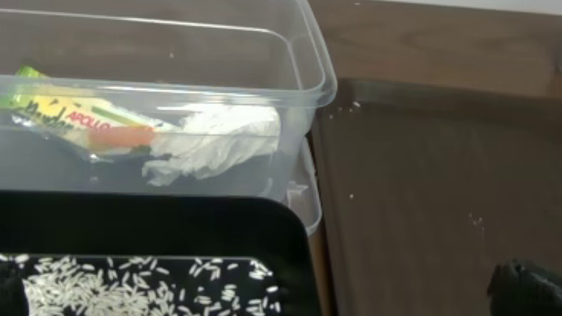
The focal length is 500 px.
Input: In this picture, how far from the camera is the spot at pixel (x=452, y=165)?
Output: 15.2 inches
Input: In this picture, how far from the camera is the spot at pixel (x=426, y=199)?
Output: 13.9 inches
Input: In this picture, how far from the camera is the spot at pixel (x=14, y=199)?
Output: 9.9 inches
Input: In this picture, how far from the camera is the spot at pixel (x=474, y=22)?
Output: 24.0 inches
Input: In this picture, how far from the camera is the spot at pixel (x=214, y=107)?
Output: 10.1 inches
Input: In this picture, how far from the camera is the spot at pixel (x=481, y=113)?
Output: 17.5 inches
